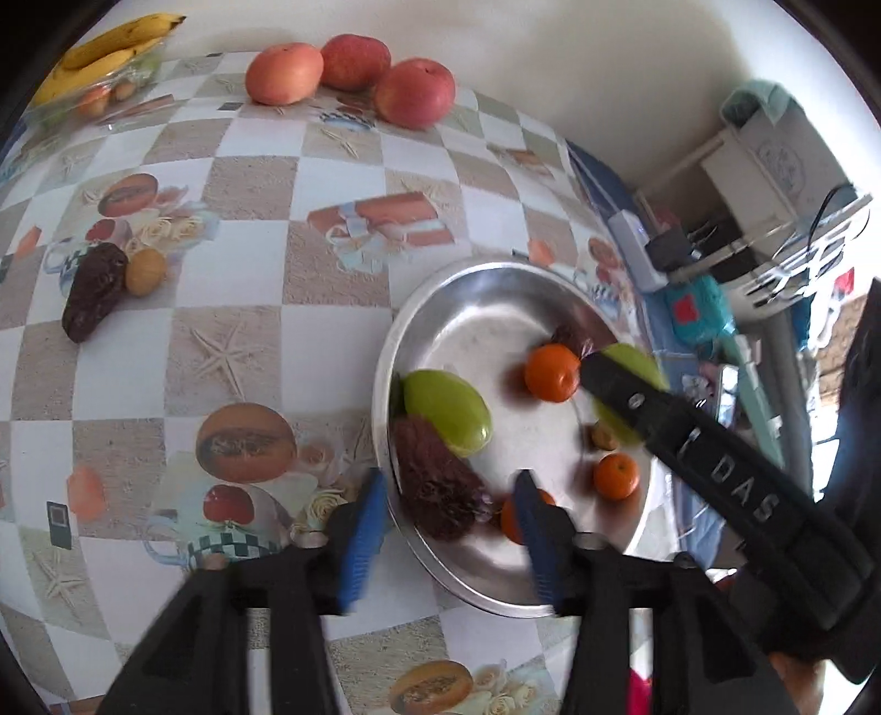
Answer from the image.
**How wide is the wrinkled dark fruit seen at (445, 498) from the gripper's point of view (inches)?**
Maybe 1.2 inches.

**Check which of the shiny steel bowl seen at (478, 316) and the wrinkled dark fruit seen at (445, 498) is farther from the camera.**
The shiny steel bowl is farther.

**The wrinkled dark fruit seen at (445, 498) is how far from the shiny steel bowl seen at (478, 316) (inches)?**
The distance is about 5.3 inches.

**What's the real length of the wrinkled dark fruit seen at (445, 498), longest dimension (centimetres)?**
around 5.1 centimetres

